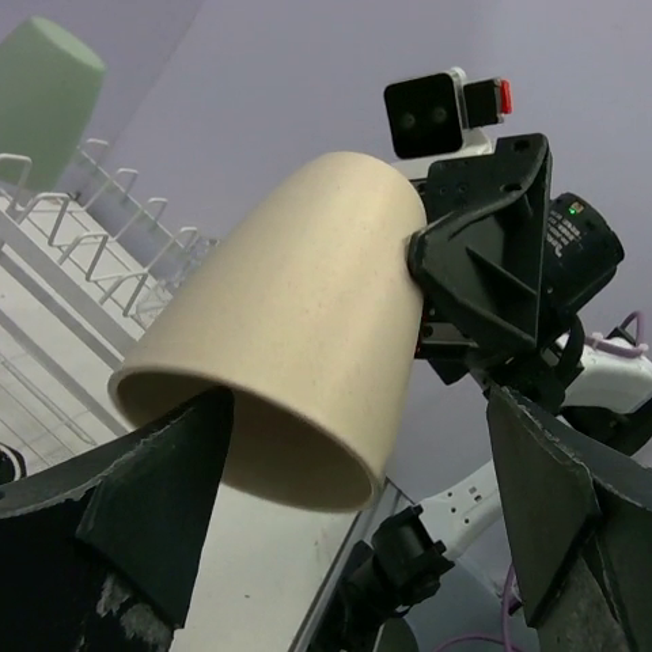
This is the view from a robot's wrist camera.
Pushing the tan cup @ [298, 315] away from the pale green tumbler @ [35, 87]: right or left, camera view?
right
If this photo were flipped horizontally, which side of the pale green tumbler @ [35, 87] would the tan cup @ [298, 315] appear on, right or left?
left
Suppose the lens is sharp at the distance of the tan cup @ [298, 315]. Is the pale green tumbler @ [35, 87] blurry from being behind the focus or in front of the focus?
behind the focus
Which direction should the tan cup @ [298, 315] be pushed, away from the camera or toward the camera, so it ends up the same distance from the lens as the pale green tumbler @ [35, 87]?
away from the camera
